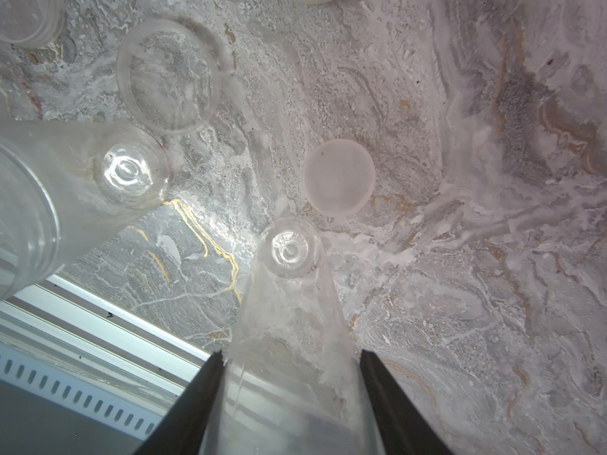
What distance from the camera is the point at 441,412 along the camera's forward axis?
0.287 metres

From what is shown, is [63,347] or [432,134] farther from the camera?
[63,347]

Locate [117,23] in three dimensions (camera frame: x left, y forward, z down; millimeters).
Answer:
(126, 162, -128)

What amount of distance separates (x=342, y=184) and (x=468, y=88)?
11.1 centimetres

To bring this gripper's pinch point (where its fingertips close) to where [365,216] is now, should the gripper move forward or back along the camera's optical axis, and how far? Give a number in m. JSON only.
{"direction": "forward", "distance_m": 0.120}

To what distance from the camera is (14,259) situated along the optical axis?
8.4 cm

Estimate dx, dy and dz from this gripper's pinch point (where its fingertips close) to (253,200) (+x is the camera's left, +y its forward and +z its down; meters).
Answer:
(0.036, 0.108, -0.070)

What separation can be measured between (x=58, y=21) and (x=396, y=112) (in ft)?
0.786

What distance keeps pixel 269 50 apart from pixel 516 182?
217 mm

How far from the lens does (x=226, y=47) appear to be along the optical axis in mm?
172

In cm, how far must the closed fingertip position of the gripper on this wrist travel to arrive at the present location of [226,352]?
17.4

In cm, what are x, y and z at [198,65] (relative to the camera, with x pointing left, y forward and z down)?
(7.4, 17.3, -10.6)

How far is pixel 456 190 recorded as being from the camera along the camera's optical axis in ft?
0.707

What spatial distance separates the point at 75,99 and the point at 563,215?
396mm

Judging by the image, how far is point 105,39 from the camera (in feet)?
0.538

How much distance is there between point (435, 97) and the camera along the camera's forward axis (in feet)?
0.633

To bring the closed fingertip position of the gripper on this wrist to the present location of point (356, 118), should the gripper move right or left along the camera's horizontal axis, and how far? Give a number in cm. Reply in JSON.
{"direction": "right", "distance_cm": 4.4}

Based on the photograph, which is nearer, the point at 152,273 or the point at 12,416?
the point at 152,273

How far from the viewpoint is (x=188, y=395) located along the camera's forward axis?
0.236ft

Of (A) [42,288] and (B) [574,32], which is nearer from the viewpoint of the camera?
(B) [574,32]

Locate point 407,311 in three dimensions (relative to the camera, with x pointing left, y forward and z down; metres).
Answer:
(-0.096, 0.246, 0.073)

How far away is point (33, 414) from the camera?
248 mm

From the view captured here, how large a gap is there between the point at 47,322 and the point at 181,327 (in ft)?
0.399

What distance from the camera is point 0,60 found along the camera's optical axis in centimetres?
16.2

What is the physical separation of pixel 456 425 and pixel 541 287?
0.167 meters

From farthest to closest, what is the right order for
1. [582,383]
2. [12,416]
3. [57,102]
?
[582,383] → [12,416] → [57,102]

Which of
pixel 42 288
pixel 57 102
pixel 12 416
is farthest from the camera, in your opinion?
pixel 12 416
